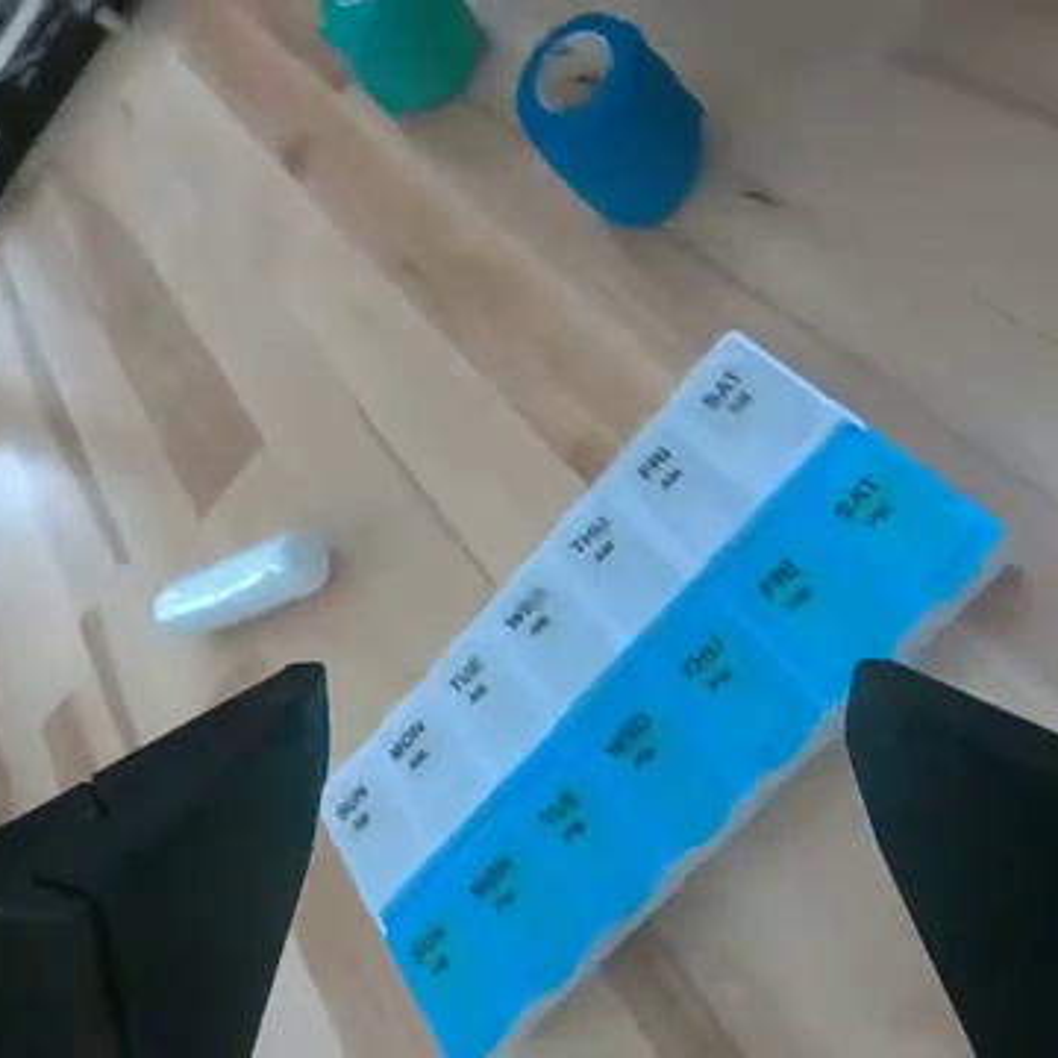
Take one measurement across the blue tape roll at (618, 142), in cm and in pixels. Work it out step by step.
True size ≈ 4.5 cm
Edges: (557, 169), (671, 72)
Size in the image = √((671 - 557)² + (169 - 72)²) = 150 px
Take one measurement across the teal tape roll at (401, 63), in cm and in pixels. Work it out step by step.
True size ≈ 5.4 cm
Edges: (345, 57), (477, 57)
Size in the image = 477 - 345 = 132 px
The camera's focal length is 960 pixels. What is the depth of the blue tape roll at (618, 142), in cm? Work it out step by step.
Depth = focal length · true size / size in the image = 960 · 4.5 / 150 = 28.8 cm
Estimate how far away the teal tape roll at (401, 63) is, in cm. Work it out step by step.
Depth = focal length · true size / size in the image = 960 · 5.4 / 132 = 39.3 cm
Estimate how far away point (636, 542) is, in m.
0.253
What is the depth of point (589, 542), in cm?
26.2
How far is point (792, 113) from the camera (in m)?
0.304
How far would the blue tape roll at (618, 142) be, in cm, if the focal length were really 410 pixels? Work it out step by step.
Depth = focal length · true size / size in the image = 410 · 4.5 / 150 = 12.3 cm
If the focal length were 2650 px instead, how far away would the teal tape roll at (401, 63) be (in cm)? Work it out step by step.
Depth = focal length · true size / size in the image = 2650 · 5.4 / 132 = 108.4 cm
